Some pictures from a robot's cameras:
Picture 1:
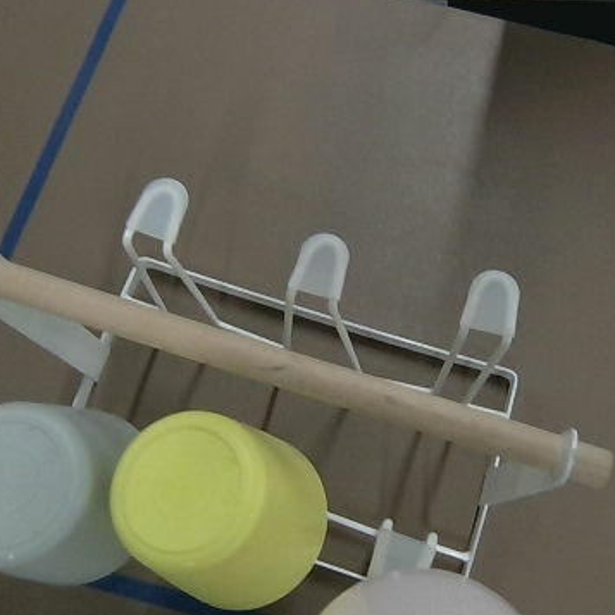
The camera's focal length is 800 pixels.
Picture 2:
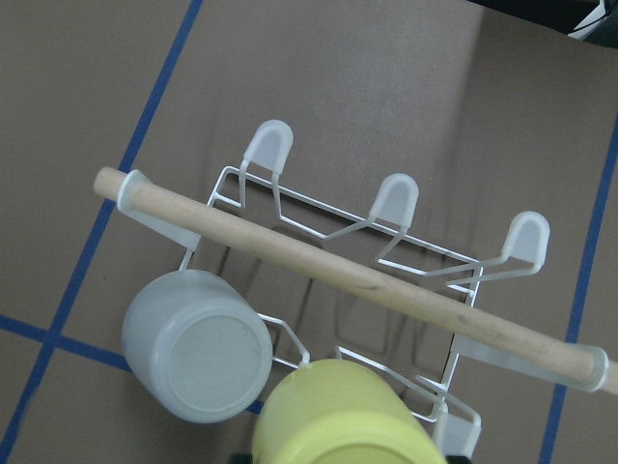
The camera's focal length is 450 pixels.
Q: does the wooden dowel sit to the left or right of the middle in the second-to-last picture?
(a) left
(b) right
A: b
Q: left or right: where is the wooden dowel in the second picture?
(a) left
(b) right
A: b
